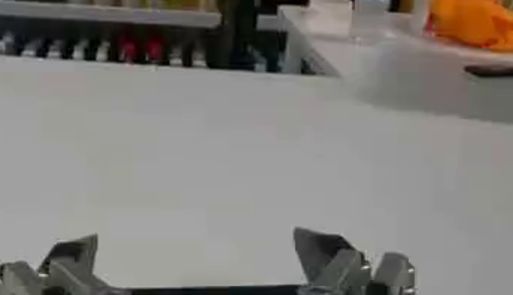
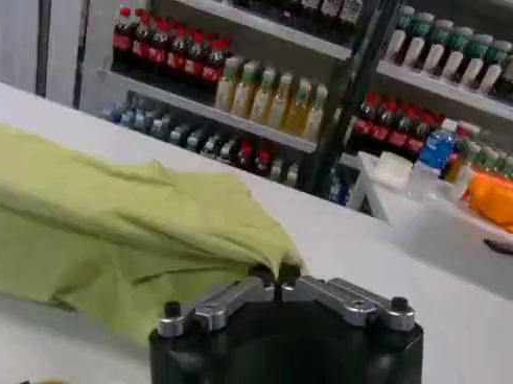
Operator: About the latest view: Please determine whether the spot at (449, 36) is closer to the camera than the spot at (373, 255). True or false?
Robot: False.
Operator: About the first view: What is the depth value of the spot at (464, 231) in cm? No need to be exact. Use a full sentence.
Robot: The camera is separated from the spot at (464, 231) by 42 cm.
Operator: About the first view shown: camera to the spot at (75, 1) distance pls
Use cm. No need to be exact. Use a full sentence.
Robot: The spot at (75, 1) lies at roughly 132 cm from the camera.
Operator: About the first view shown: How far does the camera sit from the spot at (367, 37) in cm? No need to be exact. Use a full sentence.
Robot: The distance between the lens and the spot at (367, 37) is 99 cm.
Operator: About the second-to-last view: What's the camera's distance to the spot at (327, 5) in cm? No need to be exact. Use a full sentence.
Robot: The range from the camera to the spot at (327, 5) is 116 cm.
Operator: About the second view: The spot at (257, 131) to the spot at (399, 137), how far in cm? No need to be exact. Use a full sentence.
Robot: The estimated distance from the spot at (399, 137) to the spot at (257, 131) is 54 cm.
